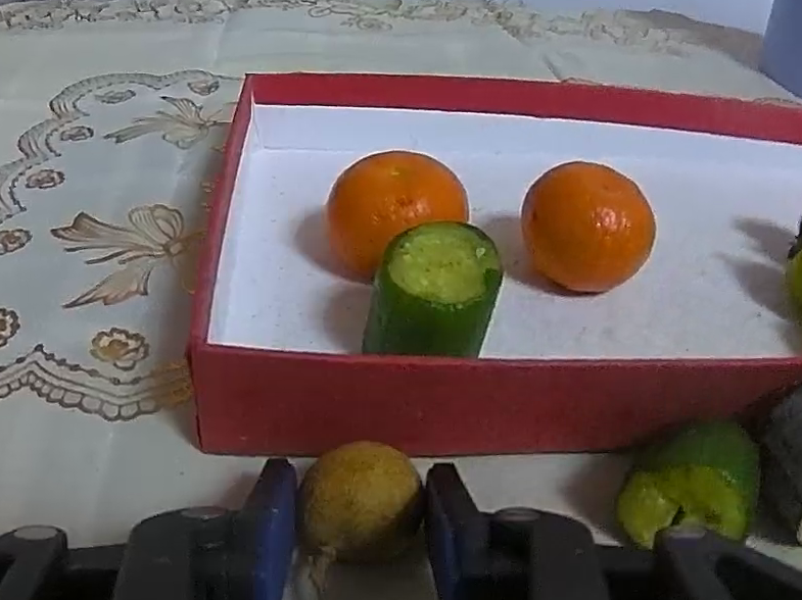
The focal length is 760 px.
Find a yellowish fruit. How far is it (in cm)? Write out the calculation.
Position in the image: (361, 504)
Edges: (360, 442), (360, 560)
Apparent span = 560 - 442 = 118 px
Actual span: about 2.4 cm
Depth = focal length * actual span / apparent span = 760 * 2.4 / 118 = 15.5 cm
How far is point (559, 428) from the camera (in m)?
0.179
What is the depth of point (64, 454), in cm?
17.9
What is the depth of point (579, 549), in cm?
9.2
